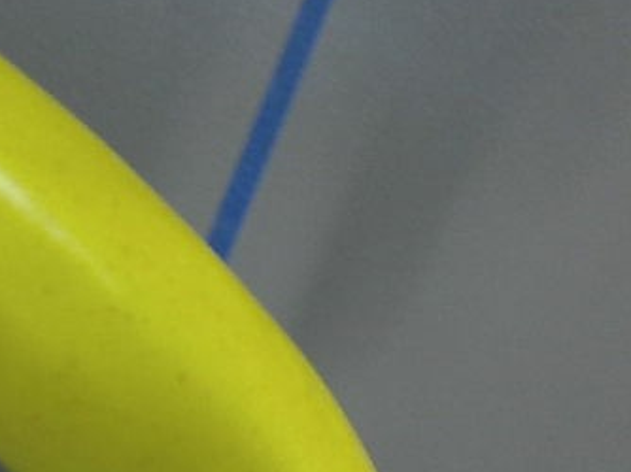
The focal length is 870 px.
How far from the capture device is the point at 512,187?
0.342m

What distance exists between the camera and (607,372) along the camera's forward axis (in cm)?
34.9

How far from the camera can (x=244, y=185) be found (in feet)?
1.077

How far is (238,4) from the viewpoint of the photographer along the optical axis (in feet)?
1.069

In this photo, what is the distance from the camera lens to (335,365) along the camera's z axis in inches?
13.17

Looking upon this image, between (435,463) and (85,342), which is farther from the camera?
(435,463)

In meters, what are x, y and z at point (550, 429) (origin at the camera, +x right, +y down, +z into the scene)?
(0.091, 0.076, 0.346)

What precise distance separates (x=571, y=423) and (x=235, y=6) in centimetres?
20.6

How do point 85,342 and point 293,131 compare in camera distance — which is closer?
point 85,342

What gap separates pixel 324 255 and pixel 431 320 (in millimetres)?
49

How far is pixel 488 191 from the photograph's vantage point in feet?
1.117

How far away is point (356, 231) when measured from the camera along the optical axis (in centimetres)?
33.4

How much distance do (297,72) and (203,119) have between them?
1.56 inches

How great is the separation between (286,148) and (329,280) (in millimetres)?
53

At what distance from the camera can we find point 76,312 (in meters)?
0.098

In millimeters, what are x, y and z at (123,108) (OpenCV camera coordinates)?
(-71, -48, 321)

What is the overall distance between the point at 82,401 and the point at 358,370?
0.795 ft

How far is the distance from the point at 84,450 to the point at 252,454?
0.020 m

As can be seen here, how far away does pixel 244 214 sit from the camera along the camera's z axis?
1.078ft

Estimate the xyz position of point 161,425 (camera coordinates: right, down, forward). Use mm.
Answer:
(-18, 22, 101)

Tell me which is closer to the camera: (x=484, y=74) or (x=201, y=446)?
(x=201, y=446)
